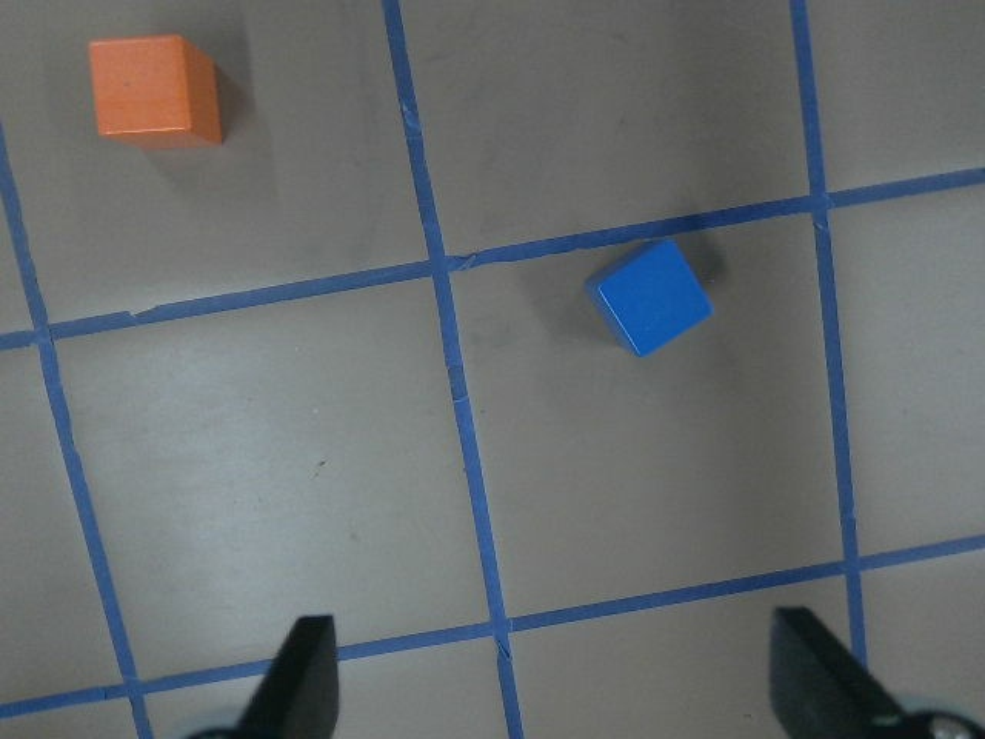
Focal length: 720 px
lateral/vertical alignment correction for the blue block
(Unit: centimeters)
7.2 centimetres to the right and 7.2 centimetres up
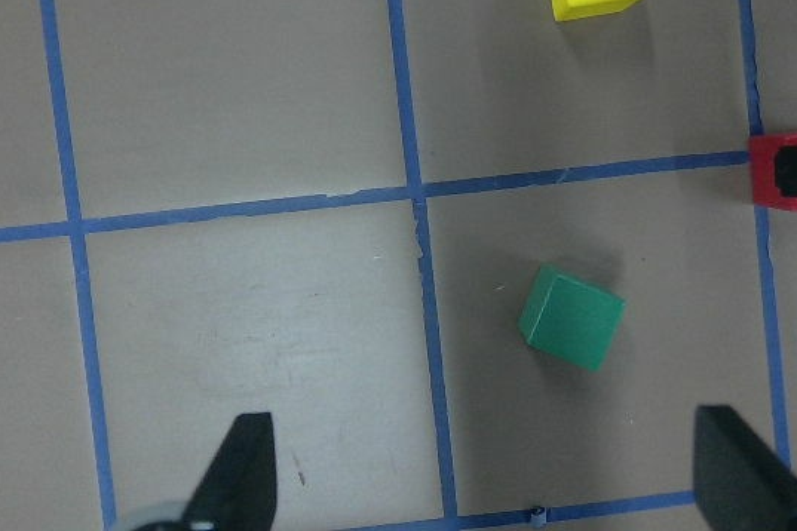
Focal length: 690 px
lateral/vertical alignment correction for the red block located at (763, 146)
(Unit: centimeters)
21.3 centimetres to the right and 4.4 centimetres up
